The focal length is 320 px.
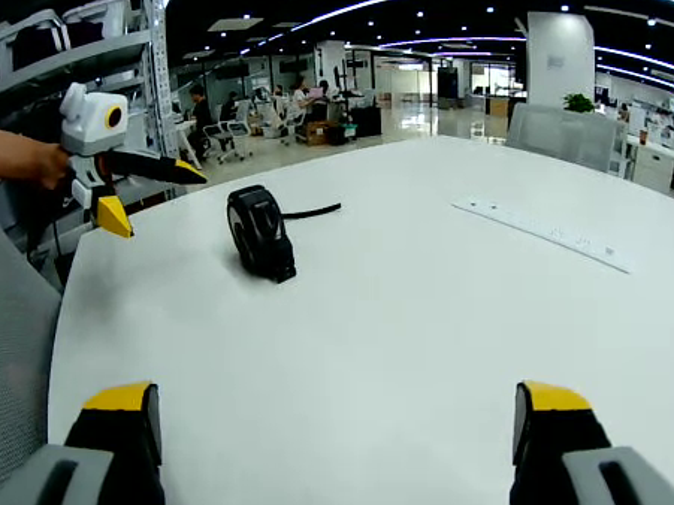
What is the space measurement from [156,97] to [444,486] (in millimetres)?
1188

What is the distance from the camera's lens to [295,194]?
1.838ft

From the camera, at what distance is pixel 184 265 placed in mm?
368

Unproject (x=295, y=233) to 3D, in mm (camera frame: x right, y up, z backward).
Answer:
(-56, 25, -424)

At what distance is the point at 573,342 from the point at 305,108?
17.264 feet

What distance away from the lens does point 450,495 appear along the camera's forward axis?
13.0 cm

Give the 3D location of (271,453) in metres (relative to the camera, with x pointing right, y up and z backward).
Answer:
(-0.041, -0.124, -0.164)

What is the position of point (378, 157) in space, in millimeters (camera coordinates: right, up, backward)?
(106, 241, -775)

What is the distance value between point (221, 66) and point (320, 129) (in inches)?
108.43

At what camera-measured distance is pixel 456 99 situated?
16.311 feet

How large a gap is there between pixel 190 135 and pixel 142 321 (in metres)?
4.70

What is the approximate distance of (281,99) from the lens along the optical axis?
4921mm

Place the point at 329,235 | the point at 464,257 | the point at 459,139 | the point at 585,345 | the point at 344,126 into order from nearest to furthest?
the point at 585,345, the point at 464,257, the point at 329,235, the point at 459,139, the point at 344,126

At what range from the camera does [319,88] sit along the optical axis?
490.2 centimetres

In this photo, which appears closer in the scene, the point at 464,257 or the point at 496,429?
the point at 496,429

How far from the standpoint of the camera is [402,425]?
0.584 feet

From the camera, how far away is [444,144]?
92.5 centimetres

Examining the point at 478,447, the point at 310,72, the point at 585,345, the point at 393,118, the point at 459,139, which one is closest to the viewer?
the point at 478,447

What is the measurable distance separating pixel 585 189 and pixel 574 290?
0.46 meters

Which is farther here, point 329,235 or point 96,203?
point 329,235

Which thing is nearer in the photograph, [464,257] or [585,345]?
[585,345]

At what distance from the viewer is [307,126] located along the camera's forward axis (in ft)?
15.14

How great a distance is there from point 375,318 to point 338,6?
19.307 feet
